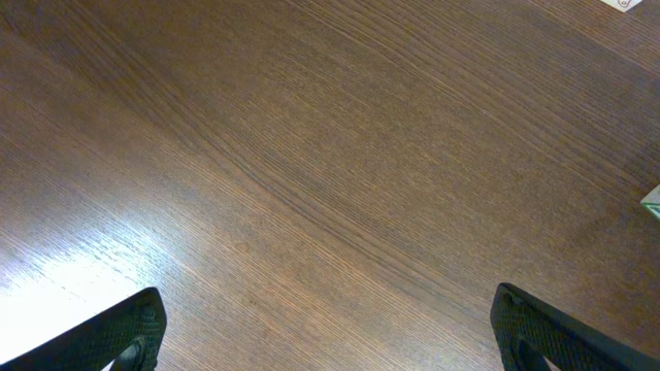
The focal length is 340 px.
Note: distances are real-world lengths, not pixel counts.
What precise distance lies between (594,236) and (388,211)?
17.8 cm

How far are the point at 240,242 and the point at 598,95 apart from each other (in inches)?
13.68

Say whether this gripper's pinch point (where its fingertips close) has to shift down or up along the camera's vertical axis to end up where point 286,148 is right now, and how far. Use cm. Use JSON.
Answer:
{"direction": "up", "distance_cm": 6.9}

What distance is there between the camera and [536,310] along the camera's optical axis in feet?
0.258

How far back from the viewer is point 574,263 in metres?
0.288

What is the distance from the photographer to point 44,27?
1.143 ft

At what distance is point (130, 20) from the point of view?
1.108 ft

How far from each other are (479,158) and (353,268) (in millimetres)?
151

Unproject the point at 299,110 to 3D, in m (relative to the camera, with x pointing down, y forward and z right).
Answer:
(-0.071, 0.317, -0.029)

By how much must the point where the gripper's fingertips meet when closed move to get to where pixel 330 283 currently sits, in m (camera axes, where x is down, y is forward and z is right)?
(0.057, 0.217, 0.001)

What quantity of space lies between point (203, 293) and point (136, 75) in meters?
0.228

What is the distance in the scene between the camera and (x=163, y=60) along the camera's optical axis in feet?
1.092

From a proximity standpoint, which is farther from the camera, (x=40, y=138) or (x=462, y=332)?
(x=40, y=138)

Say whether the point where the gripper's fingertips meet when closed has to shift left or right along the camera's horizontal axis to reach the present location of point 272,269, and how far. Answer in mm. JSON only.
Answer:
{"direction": "left", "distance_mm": 54}

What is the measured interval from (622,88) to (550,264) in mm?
164

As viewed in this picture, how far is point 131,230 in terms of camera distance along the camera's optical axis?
33.5cm

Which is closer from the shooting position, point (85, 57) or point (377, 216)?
point (377, 216)

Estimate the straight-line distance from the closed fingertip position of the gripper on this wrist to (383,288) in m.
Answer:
0.225

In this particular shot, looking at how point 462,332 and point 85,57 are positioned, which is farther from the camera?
point 85,57

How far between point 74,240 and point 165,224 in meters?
0.103

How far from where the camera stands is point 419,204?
11.95 inches

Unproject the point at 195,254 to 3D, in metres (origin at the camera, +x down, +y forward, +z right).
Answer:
(0.067, 0.328, -0.133)

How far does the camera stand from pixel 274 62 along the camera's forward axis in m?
0.320

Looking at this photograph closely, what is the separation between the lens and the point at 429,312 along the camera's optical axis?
0.302m

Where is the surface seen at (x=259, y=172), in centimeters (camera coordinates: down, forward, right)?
(-1.3, 32.0, -6.8)
